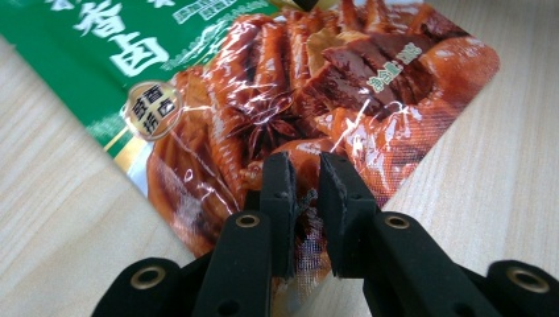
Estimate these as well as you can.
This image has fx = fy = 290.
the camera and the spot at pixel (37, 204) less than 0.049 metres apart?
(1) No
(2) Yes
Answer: 1
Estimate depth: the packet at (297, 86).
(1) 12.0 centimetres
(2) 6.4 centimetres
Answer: 1
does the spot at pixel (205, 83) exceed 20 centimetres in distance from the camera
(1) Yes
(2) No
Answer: 2
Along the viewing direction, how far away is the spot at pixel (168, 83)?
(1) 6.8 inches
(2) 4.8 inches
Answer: 2
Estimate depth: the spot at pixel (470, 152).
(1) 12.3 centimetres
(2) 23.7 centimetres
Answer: 1
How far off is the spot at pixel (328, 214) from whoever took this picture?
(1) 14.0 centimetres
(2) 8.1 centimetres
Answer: 2
